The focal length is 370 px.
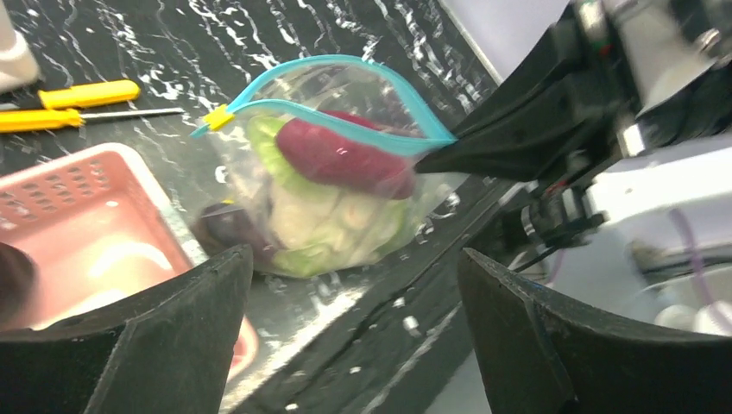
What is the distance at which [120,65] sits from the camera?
39.9 centimetres

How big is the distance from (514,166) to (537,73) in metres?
0.066

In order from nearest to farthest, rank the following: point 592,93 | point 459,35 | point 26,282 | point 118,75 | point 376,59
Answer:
point 592,93
point 26,282
point 118,75
point 376,59
point 459,35

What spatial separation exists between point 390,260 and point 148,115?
32.3cm

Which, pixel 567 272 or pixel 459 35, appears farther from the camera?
pixel 459 35

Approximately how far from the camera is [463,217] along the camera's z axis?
55.2 cm

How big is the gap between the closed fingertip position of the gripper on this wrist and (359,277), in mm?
305

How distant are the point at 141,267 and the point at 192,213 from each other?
72 mm

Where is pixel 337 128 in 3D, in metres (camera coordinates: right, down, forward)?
(-0.013, -0.048, 0.218)

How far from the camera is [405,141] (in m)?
0.226

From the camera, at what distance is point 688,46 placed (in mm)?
135

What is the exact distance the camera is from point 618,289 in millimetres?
661

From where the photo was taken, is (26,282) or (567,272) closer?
(26,282)

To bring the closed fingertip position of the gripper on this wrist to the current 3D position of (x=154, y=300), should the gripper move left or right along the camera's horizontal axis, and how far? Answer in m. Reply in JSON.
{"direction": "left", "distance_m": 0.047}

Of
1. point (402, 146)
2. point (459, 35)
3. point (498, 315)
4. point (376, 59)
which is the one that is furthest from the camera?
point (459, 35)

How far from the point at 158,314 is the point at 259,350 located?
323 millimetres

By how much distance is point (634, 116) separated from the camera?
165 millimetres

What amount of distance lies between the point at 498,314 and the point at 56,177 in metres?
0.330

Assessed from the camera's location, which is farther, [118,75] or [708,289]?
[708,289]

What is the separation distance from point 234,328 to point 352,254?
0.194 m

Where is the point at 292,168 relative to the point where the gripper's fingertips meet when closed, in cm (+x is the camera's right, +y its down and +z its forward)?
(-4.3, -4.6, 10.4)

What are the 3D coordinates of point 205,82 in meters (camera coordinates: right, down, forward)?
(-0.181, -0.151, 0.436)

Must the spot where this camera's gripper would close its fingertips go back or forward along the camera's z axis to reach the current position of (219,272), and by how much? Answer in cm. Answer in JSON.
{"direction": "back", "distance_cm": 3.3}

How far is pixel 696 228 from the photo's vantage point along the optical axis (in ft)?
2.160

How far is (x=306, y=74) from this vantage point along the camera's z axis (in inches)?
8.76

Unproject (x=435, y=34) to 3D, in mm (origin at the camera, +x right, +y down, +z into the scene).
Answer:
(134, -310, 652)

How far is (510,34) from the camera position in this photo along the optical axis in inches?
27.42
